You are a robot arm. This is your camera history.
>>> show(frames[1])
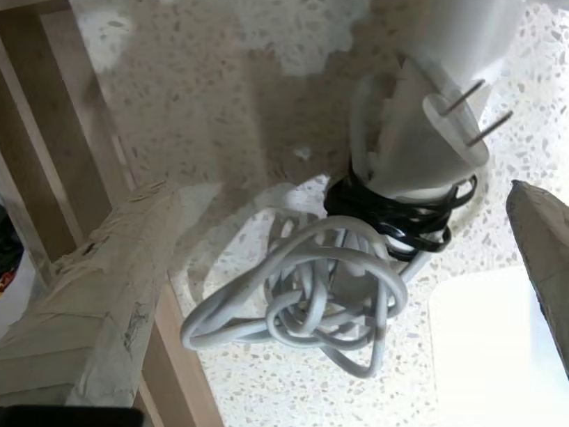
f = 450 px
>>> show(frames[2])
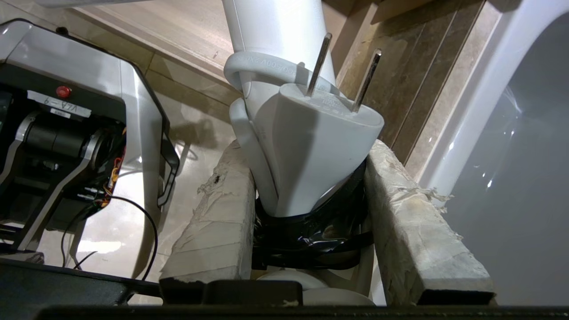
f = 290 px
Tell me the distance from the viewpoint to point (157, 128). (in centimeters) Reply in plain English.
The scene depth at point (157, 128) is 62.6 cm.
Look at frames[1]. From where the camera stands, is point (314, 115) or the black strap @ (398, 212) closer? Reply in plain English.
In the comparison between point (314, 115) and the black strap @ (398, 212), the closer to the camera is the black strap @ (398, 212).
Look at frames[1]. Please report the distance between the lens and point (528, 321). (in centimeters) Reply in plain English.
In camera coordinates, point (528, 321) has a depth of 26.3 cm.
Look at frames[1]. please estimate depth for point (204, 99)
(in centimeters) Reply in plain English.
As far as I can tell, point (204, 99) is 21.4 cm from the camera.
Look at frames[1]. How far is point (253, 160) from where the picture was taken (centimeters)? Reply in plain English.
From where the picture was taken, point (253, 160) is about 22.5 cm away.
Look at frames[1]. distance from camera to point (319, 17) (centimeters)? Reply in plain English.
The depth of point (319, 17) is 20.2 cm.
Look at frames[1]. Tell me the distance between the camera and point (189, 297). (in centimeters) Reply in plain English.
Along the camera's viewing axis, point (189, 297) is 25.0 cm out.
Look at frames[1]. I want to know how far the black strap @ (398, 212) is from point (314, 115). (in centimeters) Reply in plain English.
Point (314, 115) lies at a distance from the black strap @ (398, 212) of about 6.8 cm.
